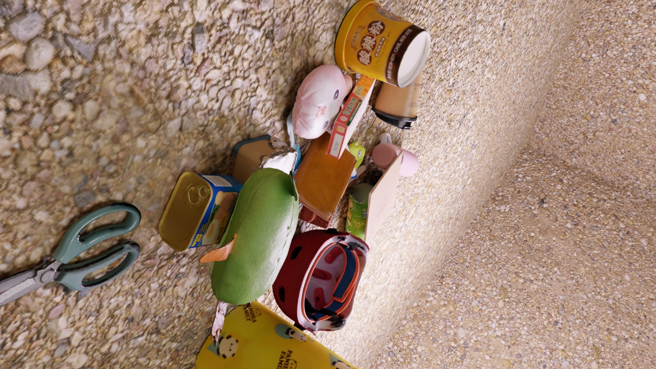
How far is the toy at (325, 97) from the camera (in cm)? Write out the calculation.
Edges: (336, 65), (299, 136)
Physical span parallel to the image plane ≈ 12.8 cm
Span in the image = √((336 - 299)² + (136 - 65)²) = 80 px
Focal length ≈ 470 px
Depth = focal length × physical span / span in the image = 470 × 12.8 / 80 = 75.2 cm
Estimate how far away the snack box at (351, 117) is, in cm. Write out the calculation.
Edges: (370, 77), (329, 155)
Physical span parallel to the image plane ≈ 15.1 cm
Span in the image = √((370 - 329)² + (155 - 77)²) = 88 px
Depth = focal length × physical span / span in the image = 470 × 15.1 / 88 = 80.6 cm
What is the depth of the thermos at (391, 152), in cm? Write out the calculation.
Edges: (377, 144), (414, 174)
Physical span parallel to the image plane ≈ 11.5 cm
Span in the image = √((414 - 377)² + (174 - 144)²) = 48 px
Depth = focal length × physical span / span in the image = 470 × 11.5 / 48 = 112.6 cm
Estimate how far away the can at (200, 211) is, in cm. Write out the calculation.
Edges: (213, 174), (181, 251)
Physical span parallel to the image plane ≈ 11.2 cm
Span in the image = √((213 - 181)² + (251 - 174)²) = 83 px
Depth = focal length × physical span / span in the image = 470 × 11.2 / 83 = 63.4 cm
